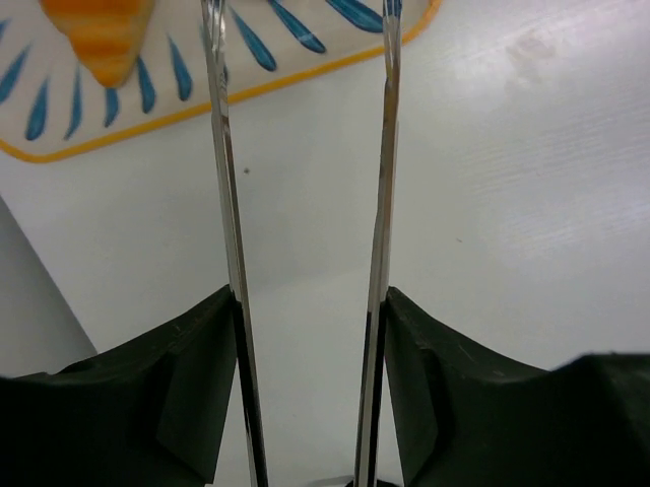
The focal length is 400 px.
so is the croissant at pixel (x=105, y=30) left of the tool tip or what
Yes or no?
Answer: yes
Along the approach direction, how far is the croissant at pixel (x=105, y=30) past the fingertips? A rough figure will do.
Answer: 0.20 m along the approach axis.
